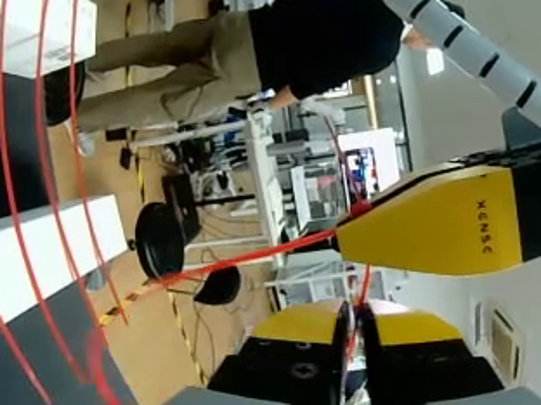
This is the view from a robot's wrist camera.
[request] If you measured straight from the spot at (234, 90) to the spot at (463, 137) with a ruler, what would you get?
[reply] Roughly 131.1 in.
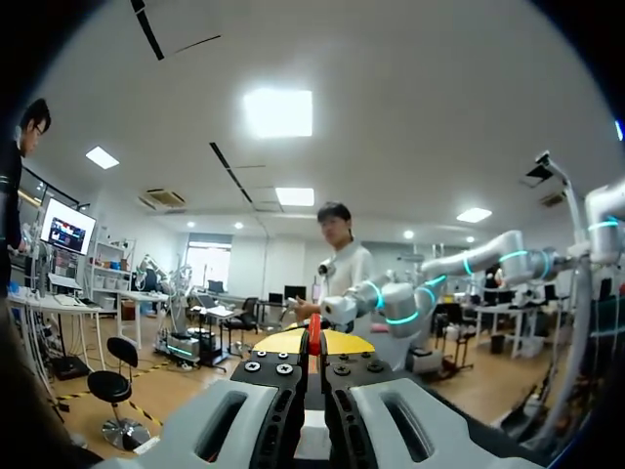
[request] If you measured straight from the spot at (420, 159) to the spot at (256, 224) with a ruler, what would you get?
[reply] Roughly 140.8 in.
